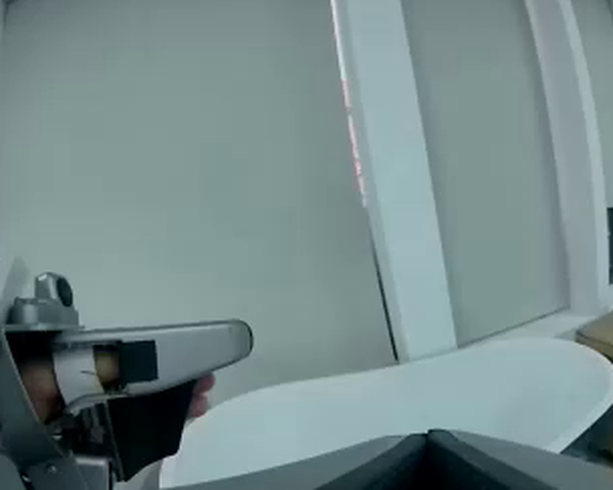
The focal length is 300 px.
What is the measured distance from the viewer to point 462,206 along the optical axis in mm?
1199

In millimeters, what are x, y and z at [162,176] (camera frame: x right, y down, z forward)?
(-525, -244, 1145)

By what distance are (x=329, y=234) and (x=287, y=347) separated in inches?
18.20

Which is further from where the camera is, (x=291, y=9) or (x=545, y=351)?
(x=291, y=9)

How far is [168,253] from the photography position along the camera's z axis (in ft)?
3.783

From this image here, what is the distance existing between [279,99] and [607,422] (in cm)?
173.5

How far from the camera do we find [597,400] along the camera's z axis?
0.544 metres

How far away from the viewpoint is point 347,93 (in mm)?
1135

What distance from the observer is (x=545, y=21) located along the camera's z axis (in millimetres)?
1076

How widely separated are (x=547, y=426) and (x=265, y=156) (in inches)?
60.11

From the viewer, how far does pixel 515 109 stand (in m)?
1.184

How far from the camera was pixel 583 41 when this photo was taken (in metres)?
1.177

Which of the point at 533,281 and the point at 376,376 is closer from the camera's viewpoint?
the point at 376,376

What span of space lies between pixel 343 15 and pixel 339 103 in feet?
1.107

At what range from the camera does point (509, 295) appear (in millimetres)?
1222

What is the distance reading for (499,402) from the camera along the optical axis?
960 mm

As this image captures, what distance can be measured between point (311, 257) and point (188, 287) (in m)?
0.462

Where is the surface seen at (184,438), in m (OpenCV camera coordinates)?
(-0.336, 0.459, 0.710)

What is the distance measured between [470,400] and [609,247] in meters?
1.632

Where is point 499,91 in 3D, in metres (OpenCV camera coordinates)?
(0.844, -0.771, 1.176)
